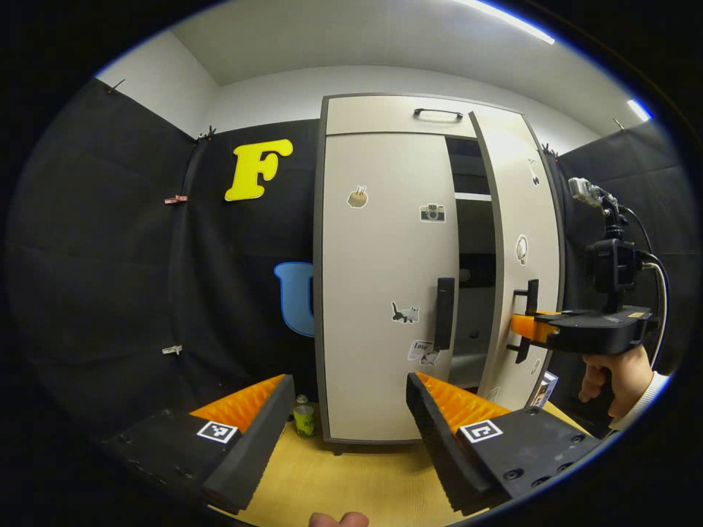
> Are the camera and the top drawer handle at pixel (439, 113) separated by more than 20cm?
Yes
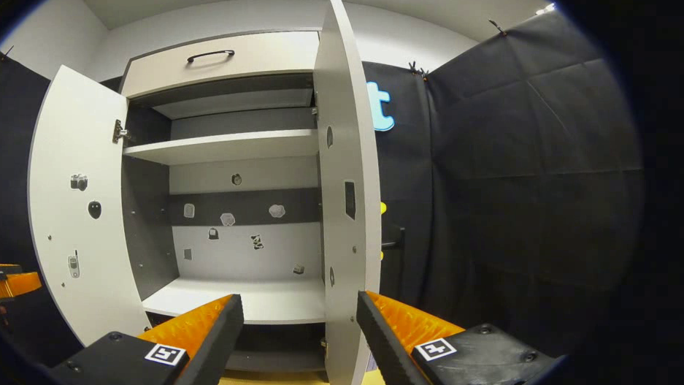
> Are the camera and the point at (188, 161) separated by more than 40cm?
Yes
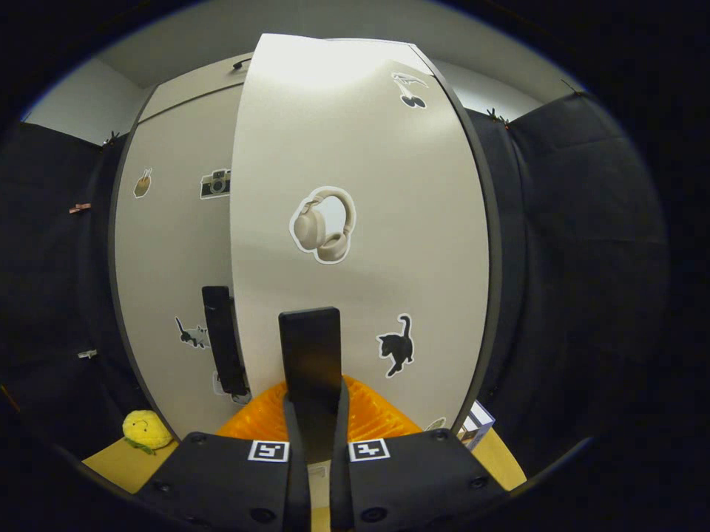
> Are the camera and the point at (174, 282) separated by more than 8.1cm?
Yes
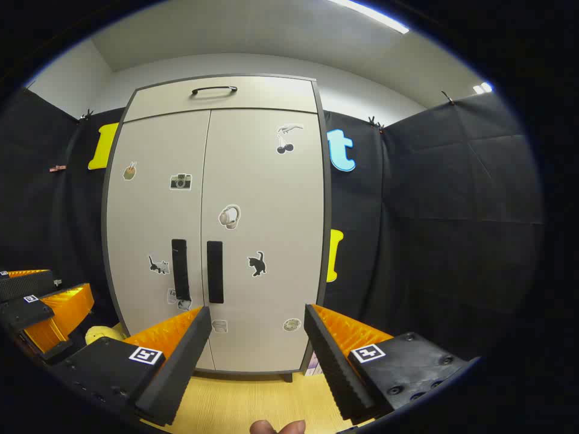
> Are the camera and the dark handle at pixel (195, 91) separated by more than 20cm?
Yes
